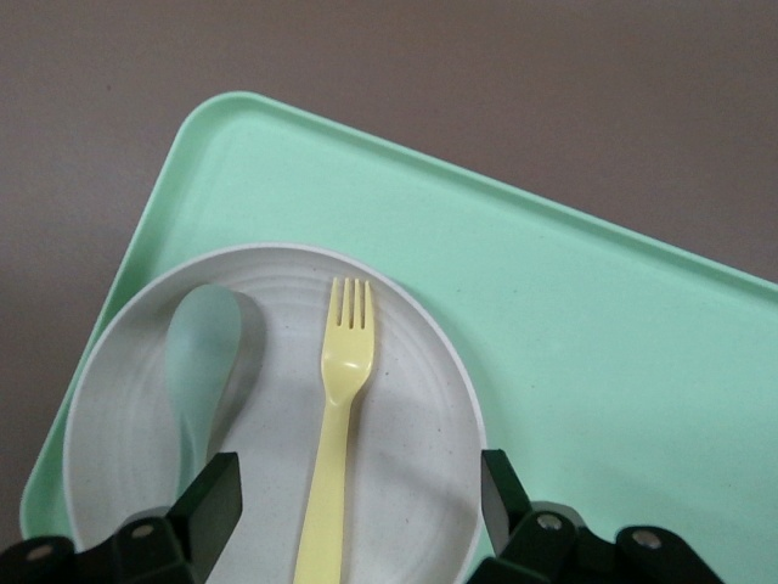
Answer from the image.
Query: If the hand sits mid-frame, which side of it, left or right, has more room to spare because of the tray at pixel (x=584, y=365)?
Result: left
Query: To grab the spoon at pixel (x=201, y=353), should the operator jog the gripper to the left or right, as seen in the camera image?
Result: left
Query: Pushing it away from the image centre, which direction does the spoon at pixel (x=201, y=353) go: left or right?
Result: left
